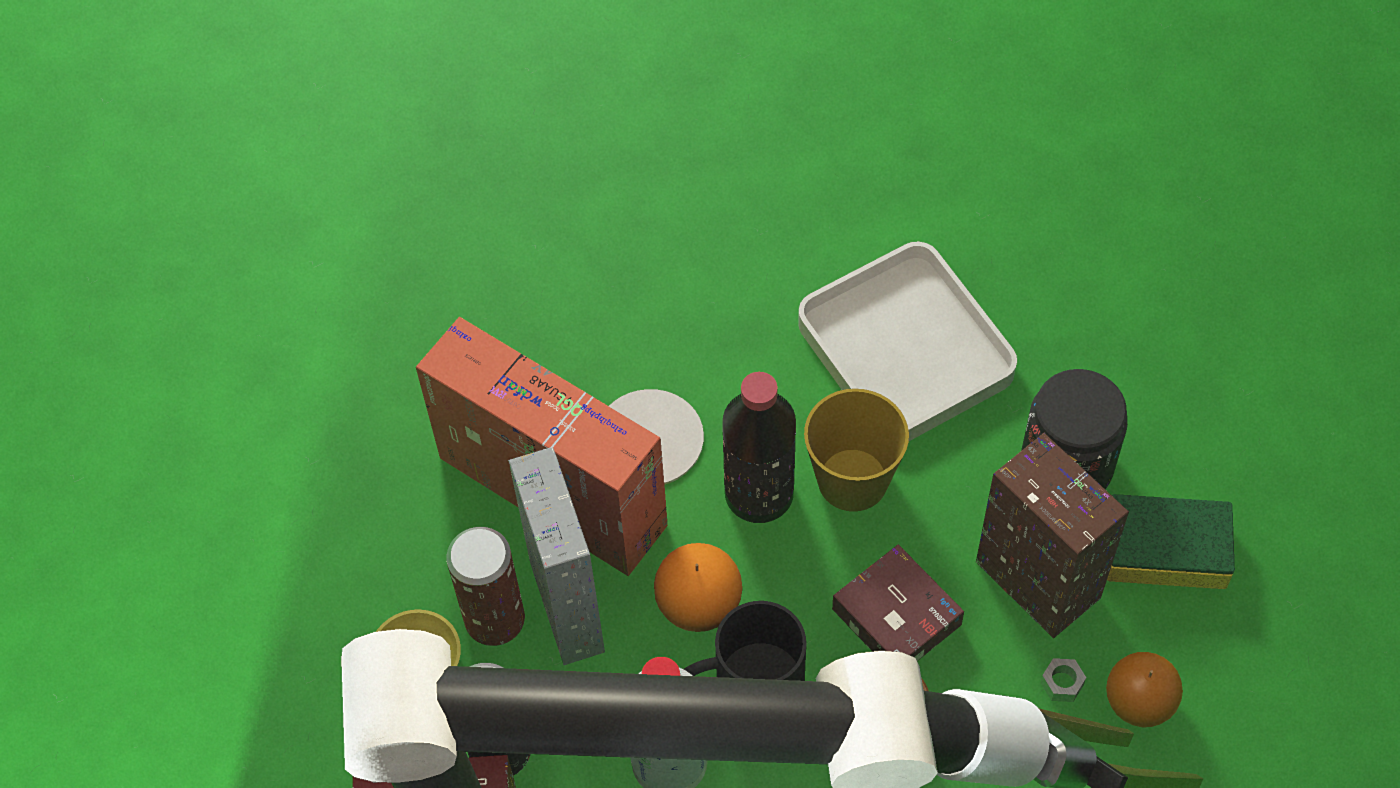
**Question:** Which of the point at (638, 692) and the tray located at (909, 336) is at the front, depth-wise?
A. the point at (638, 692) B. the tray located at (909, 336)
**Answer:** A

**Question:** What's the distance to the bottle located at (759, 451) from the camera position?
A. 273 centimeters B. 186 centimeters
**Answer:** B

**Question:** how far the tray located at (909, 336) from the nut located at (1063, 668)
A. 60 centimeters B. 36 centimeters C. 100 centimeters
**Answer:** B

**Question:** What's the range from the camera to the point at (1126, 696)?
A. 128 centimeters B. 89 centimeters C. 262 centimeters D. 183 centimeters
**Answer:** D

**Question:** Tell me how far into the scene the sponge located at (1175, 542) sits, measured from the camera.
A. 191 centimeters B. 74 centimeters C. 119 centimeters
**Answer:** A

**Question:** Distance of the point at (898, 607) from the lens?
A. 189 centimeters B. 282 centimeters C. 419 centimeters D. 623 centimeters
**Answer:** A

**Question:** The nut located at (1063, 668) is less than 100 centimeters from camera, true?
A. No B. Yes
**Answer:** A

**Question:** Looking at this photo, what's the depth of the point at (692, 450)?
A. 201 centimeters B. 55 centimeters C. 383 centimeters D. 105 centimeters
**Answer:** A

